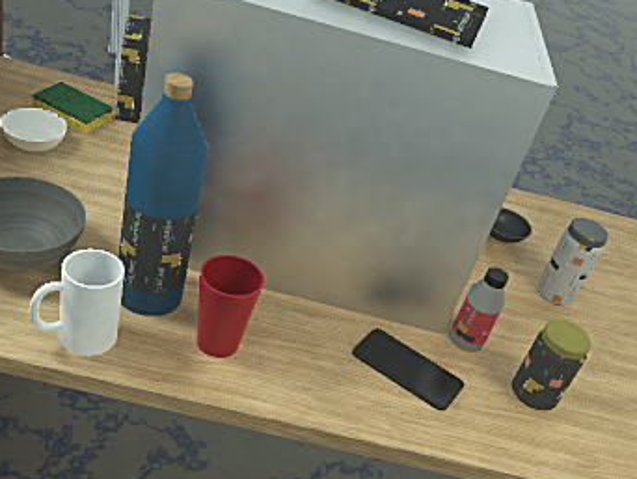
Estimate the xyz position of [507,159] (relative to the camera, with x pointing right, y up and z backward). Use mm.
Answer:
(227, 96, -984)

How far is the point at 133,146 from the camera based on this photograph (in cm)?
91.9

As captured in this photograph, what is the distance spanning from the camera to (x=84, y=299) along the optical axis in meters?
0.907

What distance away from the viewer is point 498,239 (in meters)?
1.367

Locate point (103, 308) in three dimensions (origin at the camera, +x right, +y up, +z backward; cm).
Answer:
(-24.6, -7.9, -92.3)

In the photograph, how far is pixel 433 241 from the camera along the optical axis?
3.484 feet

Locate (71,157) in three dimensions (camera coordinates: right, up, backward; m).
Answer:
(-0.387, 0.128, -1.280)

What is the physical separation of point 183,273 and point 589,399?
580 mm

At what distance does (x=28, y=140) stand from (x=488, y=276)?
2.311ft

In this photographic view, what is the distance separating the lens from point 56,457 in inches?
61.87

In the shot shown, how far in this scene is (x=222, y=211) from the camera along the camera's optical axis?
1.070 m

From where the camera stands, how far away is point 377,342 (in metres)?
1.091

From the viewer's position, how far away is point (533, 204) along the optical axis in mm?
1517

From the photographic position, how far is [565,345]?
1009 millimetres
